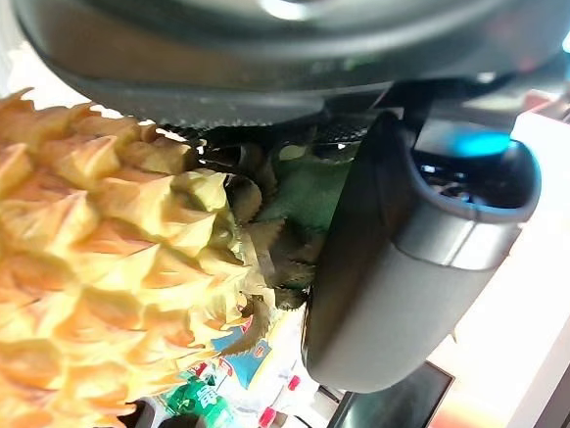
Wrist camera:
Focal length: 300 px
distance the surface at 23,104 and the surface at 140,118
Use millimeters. My estimate is 50 millimeters.
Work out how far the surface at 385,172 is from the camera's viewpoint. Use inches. The depth is 2.2 inches.
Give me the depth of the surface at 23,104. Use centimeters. Around 8.7 centimeters.
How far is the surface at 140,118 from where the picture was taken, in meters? The surface at 140,118 sits about 0.066 meters away.
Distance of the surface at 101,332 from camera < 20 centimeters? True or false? True.
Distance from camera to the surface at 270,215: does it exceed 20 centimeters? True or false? False.
